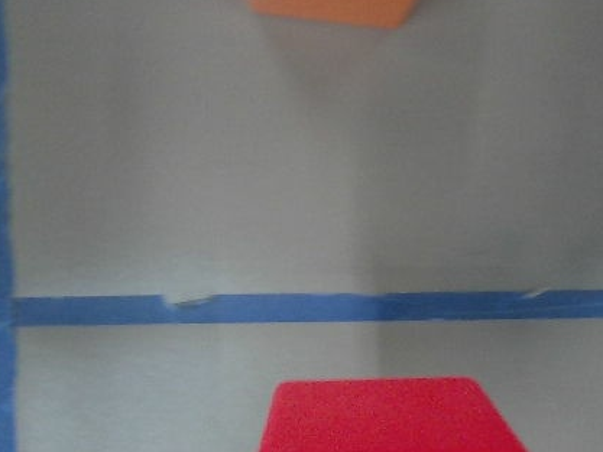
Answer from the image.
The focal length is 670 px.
| sensor-to-spot at pixel (503, 182) distance | 0.225m |
| viewer distance to the spot at pixel (418, 20) | 0.222m |
| est. distance the spot at pixel (503, 182) to the spot at pixel (142, 441) | 0.152m |
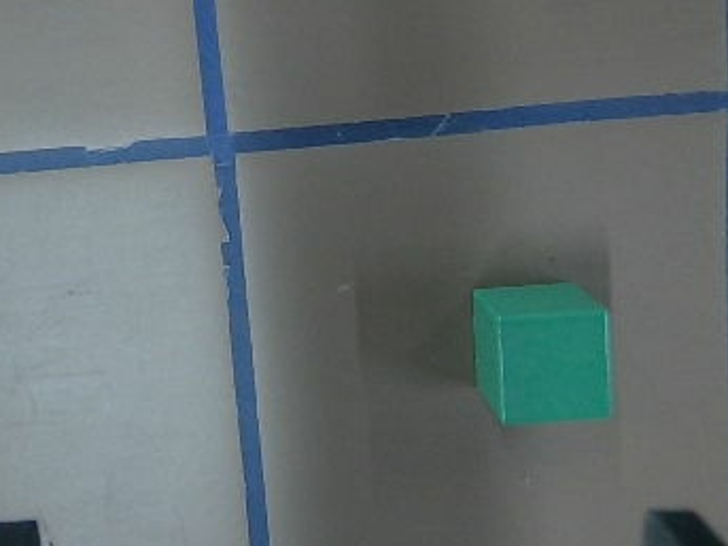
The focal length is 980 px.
| sensor-to-spot at pixel (514, 30) distance | 0.454m |
| viewer distance to the spot at pixel (639, 198) | 0.479m |
| est. distance the spot at pixel (688, 1) to the spot at pixel (325, 521) | 0.301m |
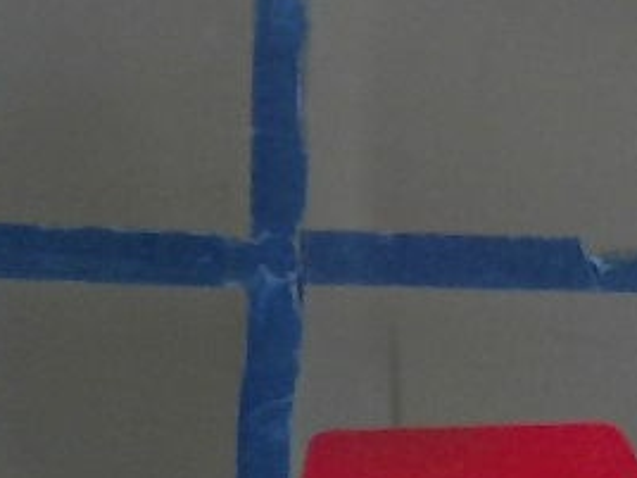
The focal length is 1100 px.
| sensor-to-spot at pixel (635, 229) distance | 0.194m |
| viewer distance to the spot at pixel (226, 210) | 0.195m |
| est. distance the spot at pixel (600, 384) to the spot at pixel (574, 110) | 0.050m |
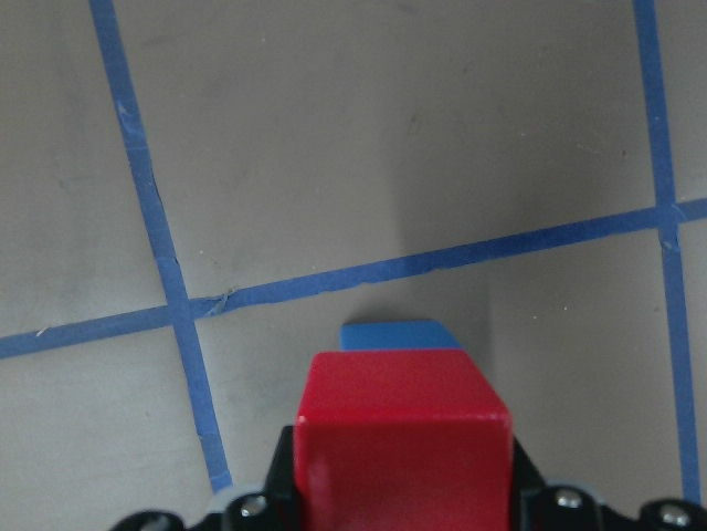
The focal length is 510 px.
| sensor-to-spot at pixel (314, 502) distance | 0.115m |
| viewer distance to the spot at pixel (519, 158) | 0.238m |
| est. distance the spot at pixel (519, 158) to the spot at pixel (6, 155) | 0.231m |
